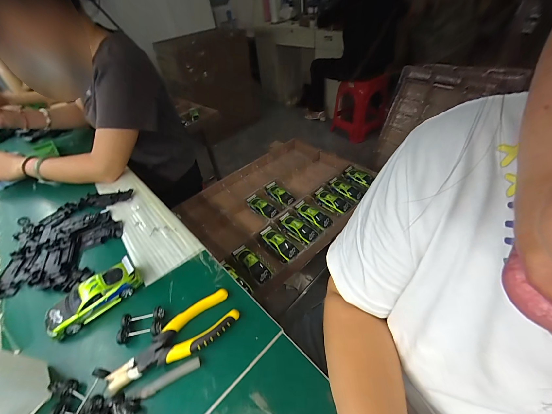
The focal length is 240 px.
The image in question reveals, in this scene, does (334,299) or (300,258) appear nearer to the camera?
(334,299)

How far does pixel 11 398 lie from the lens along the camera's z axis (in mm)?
253

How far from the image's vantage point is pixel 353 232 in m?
0.296

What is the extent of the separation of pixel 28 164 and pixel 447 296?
84.5 cm

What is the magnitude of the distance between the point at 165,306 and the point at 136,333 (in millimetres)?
48

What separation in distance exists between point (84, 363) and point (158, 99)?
0.630m

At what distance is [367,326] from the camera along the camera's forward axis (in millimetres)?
284

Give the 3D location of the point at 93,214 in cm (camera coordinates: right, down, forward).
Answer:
(-38.8, 1.6, 50.9)

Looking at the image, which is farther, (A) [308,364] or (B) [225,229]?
(B) [225,229]

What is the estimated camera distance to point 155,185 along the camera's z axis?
844mm

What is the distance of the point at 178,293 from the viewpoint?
37.6 cm

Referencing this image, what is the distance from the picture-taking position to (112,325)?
356mm

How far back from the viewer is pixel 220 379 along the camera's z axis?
0.291m

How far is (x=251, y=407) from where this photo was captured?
26.9 centimetres

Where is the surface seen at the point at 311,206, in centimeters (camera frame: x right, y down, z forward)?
(11.7, -0.3, 79.8)

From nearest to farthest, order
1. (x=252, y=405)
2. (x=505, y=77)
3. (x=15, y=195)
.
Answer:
(x=252, y=405), (x=15, y=195), (x=505, y=77)

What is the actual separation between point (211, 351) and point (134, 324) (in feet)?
0.408

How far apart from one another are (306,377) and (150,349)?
0.201m

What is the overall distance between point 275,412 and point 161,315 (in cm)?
19.9

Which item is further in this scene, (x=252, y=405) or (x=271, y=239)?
(x=271, y=239)

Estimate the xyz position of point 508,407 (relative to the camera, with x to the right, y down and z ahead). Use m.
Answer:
(0.173, 0.149, 0.179)

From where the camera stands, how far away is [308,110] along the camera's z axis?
2.345m

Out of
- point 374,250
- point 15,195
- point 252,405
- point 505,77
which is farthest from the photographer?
point 505,77
